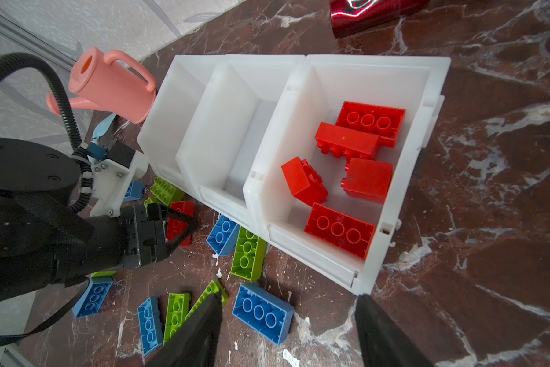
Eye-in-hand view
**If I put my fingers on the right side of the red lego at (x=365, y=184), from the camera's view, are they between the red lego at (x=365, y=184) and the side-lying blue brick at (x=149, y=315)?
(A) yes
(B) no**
(B)

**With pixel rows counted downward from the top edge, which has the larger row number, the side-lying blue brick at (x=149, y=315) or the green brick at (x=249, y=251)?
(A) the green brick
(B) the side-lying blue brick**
(B)

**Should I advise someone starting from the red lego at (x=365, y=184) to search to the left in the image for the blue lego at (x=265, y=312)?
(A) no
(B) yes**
(B)

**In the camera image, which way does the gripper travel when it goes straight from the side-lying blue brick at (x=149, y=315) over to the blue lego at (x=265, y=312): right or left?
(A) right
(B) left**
(A)

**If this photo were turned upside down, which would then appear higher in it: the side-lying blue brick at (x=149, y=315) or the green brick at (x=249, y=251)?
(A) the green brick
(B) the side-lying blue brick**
(B)

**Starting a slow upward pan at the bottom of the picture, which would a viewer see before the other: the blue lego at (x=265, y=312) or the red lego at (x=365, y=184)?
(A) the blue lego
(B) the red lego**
(A)

